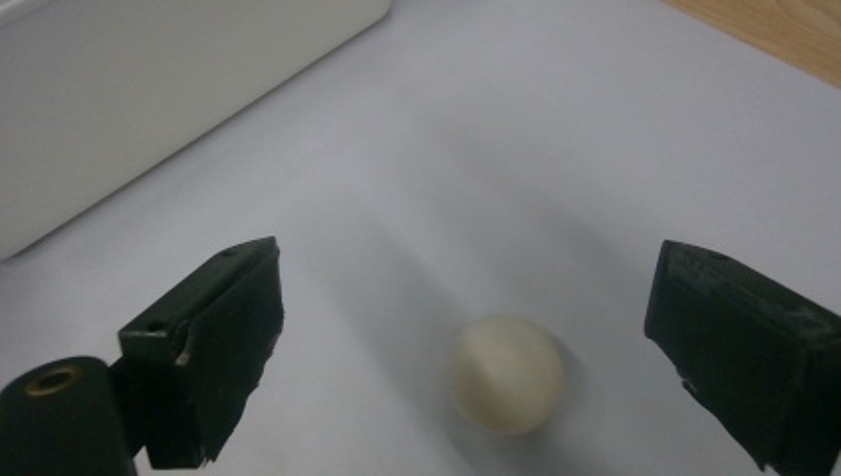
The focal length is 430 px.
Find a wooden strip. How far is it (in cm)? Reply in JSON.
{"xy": [790, 26], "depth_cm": 25.6}
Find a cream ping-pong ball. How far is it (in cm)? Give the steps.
Pixel: (506, 369)
Edges: (506, 318), (506, 433)
Size in pixels = 433 − 318 = 115 px
True size ≈ 3.7 cm
Distance = focal length × true size / size in pixels = 430 × 3.7 / 115 = 13.8 cm
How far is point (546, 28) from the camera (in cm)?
25.1
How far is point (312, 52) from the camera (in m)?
0.24
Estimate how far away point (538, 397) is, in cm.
13.4
